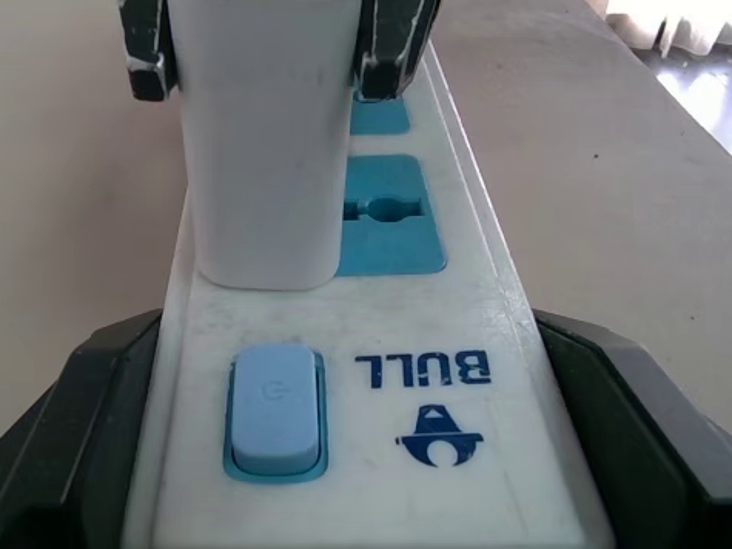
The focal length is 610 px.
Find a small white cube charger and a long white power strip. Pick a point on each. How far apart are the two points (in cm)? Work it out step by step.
Small white cube charger: at (259, 116), depth ≈ 7.5 cm
Long white power strip: at (406, 378), depth ≈ 8.3 cm
Difference across the image ≈ 3.9 cm
Depth difference = 8.3 - 7.5 = 0.8 cm
Total distance = √(difference across the image² + depth difference²) = √(3.9² + 0.8²) = 4.0 cm
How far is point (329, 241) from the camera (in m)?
0.093
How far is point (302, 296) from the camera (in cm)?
9.5
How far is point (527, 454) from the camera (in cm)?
7.5
